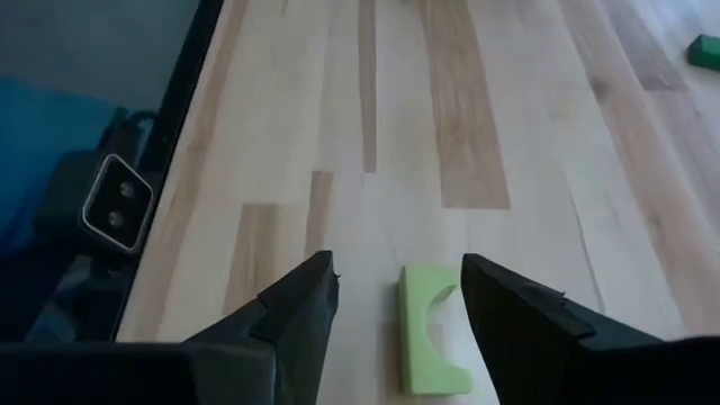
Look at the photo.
<question>Distance from camera to the spot at 128,262: does it exceed 9 centimetres?</question>
<answer>Yep</answer>
<question>Looking at this photo, what's the depth of the table at 484,134? A rough figure will do. Write numbers in words.</question>
<answer>Twenty-seven centimetres</answer>
<question>Camera-wise, the spot at 610,253 or the lime-green arch block at 417,329, which is closer?</question>
<answer>The lime-green arch block at 417,329</answer>
<question>Taking 10 centimetres as the threshold, is the spot at 392,87 beyond it from the camera?</question>
<answer>Yep</answer>
<question>i need the depth for the spot at 520,216
A rough figure will do. Write numbers in words.</question>
<answer>Twenty-four centimetres</answer>
<question>Depth reading at the spot at 700,88? A rough figure will do. Write numbers in words.</question>
<answer>Thirty centimetres</answer>
<question>what depth is the spot at 564,60 at
A rough figure will do. Write numbers in words.</question>
<answer>Thirty-one centimetres</answer>
<question>please estimate depth for the spot at 185,43
A rough figure will do. Write numbers in words.</question>
<answer>Thirty-one centimetres</answer>
